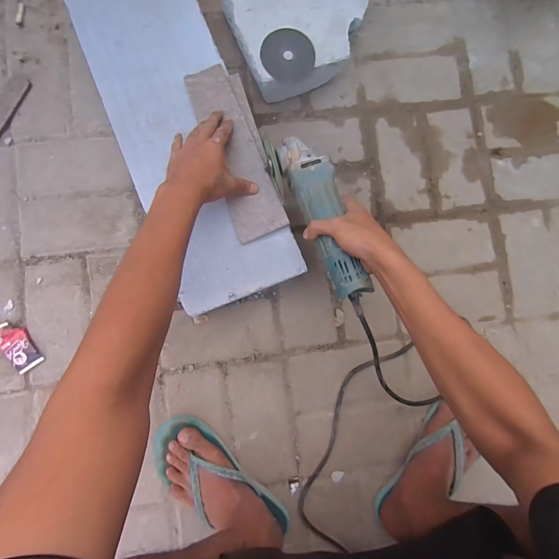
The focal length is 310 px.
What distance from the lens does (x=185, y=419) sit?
522 mm

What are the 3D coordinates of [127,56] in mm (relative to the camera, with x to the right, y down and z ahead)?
(-234, -344, 474)

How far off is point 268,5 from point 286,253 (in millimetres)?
397

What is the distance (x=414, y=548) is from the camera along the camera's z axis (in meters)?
0.354

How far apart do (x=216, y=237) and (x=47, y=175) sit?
0.327m

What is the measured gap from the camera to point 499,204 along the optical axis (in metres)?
0.583

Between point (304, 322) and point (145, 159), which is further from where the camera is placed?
point (304, 322)

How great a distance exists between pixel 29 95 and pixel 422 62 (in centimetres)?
70.9

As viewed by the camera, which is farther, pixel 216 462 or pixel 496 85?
pixel 496 85

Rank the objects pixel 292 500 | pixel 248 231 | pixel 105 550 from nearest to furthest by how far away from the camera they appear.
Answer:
1. pixel 105 550
2. pixel 248 231
3. pixel 292 500

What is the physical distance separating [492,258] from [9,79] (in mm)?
906

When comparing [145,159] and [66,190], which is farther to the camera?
[66,190]

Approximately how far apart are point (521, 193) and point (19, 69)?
0.926m

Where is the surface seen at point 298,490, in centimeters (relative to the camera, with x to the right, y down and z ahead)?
(3.3, 35.3, 53.9)

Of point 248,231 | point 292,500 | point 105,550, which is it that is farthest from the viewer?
point 292,500

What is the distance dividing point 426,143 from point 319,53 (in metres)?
0.251

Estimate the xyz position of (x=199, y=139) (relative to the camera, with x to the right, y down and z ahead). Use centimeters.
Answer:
(-10.9, -19.1, 42.4)

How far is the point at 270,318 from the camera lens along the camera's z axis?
55.3 cm

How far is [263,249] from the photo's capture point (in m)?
0.481

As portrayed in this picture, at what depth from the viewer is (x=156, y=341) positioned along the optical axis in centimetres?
27.4

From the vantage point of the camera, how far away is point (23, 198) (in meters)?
0.535

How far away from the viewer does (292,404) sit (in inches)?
21.70

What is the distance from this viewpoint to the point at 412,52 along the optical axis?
1.904ft
